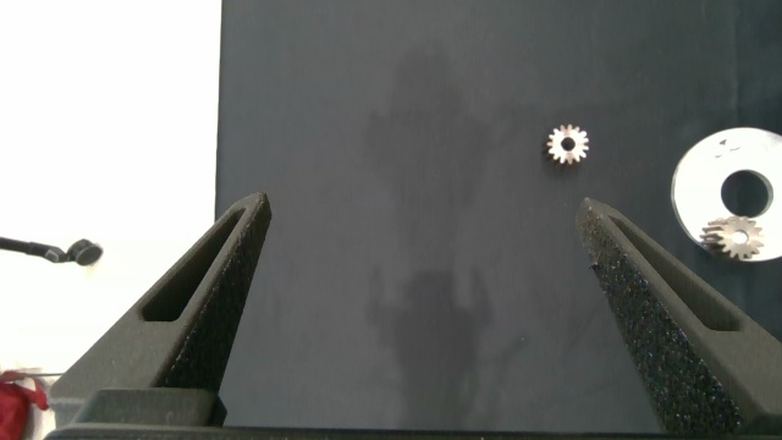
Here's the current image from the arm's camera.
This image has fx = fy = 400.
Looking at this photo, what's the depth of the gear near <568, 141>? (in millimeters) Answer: The gear near <568, 141> sits about 416 mm away.
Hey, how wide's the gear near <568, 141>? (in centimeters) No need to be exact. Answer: Maybe 4 cm.
